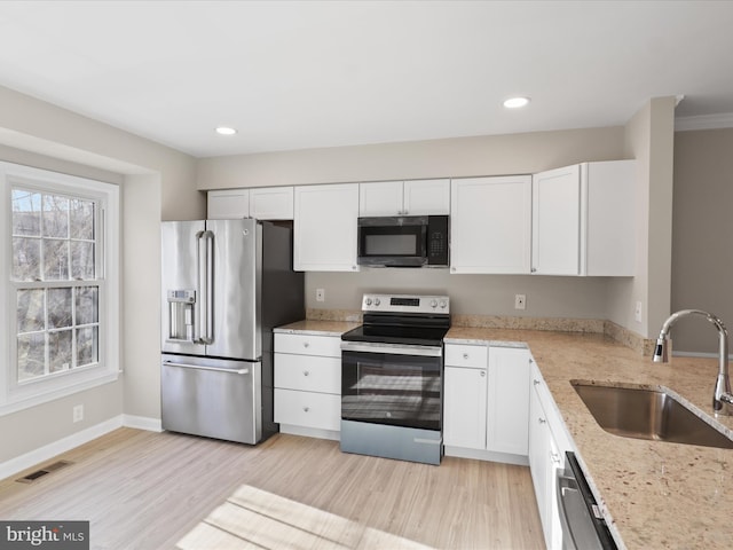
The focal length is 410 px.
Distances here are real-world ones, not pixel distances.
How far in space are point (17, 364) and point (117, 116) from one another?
5.93 ft

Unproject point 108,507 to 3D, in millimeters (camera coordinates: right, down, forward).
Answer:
(-1487, 1335, 2377)

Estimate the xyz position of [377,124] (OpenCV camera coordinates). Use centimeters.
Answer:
(8, -106, 292)

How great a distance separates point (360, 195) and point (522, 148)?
130 centimetres

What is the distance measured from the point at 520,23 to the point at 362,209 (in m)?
1.91

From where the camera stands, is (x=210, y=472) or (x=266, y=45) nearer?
(x=266, y=45)

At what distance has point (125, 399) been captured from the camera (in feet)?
11.8

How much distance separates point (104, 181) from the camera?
336cm

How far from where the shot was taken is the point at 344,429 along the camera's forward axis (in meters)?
3.09

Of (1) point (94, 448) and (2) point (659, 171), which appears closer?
(2) point (659, 171)

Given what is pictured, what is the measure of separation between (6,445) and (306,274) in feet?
7.90

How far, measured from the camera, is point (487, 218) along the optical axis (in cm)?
315

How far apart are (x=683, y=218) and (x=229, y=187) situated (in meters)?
3.57

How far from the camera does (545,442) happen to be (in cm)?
192

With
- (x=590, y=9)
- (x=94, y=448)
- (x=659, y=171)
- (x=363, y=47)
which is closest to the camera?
(x=590, y=9)

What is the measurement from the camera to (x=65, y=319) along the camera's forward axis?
3.14m

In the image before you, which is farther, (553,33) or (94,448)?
(94,448)

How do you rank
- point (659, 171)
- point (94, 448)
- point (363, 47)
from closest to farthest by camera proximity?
1. point (363, 47)
2. point (659, 171)
3. point (94, 448)

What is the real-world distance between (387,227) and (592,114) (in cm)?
159

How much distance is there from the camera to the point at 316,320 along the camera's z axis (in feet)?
12.6

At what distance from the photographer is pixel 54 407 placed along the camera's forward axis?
9.82 feet

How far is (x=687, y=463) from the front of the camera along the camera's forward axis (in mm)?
1128

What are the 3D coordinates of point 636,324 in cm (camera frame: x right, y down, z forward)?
(168, 31, 257)
